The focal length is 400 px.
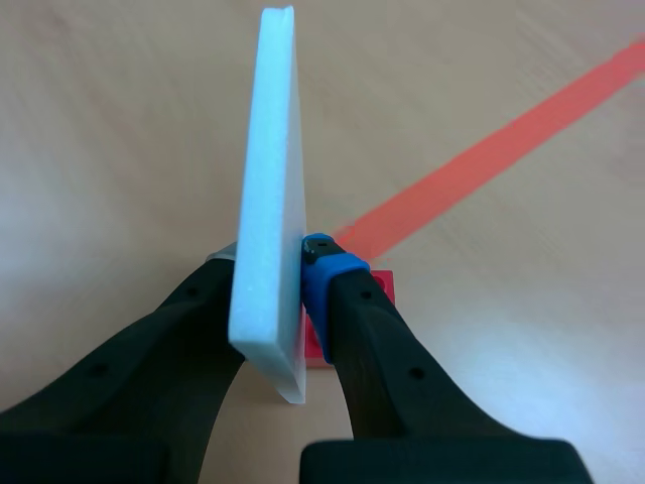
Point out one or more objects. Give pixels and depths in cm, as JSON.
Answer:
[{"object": "card", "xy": [270, 202], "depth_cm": 7.2}]

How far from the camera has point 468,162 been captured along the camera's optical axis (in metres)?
0.21

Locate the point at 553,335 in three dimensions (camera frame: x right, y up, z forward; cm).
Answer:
(10.0, -4.2, 17.3)

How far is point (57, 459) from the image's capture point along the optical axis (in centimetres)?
4.5

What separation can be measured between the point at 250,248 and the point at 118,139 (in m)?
0.17

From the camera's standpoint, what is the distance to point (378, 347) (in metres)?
0.07

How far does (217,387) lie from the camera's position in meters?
0.10

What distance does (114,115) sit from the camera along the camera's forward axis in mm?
207

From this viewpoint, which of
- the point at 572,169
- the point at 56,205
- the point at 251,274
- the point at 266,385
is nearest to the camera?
the point at 251,274

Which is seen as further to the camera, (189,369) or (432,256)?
(432,256)

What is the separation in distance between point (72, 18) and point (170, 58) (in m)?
0.07

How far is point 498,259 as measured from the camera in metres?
0.19

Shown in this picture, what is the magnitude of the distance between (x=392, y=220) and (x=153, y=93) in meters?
0.15

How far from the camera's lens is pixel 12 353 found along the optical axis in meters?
0.15

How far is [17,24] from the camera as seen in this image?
23.0cm

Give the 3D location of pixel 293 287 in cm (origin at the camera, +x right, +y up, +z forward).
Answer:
(-0.8, -1.1, 9.0)

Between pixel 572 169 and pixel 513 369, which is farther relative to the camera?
pixel 572 169

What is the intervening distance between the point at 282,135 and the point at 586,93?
244 millimetres
